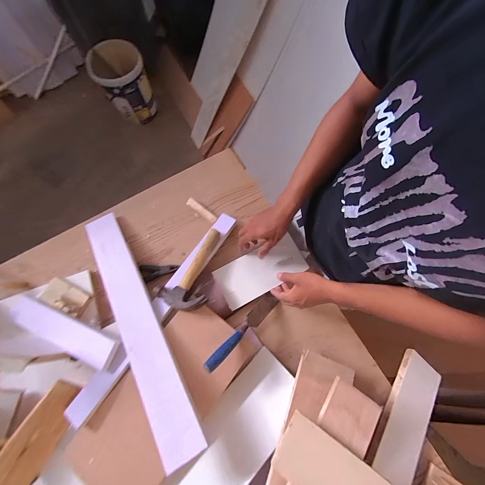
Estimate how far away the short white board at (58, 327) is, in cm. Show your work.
Opposite edges: (9, 301), (113, 357)
True size: about 27.8 cm
Size in pixels = sqrt((113 - 9)^2 + (357 - 301)^2) = 118 px
Focal length: about 220 px
Distance from the camera = focal length * true size / size in pixels = 220 * 27.8 / 118 = 51.8 cm
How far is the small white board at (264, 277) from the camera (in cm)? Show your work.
Opposite edges: (219, 293), (299, 249)
True size: about 24.0 cm
Size in pixels = sqrt((299 - 219)^2 + (293 - 249)^2) = 91 px
Distance from the camera = focal length * true size / size in pixels = 220 * 24.0 / 91 = 58.0 cm
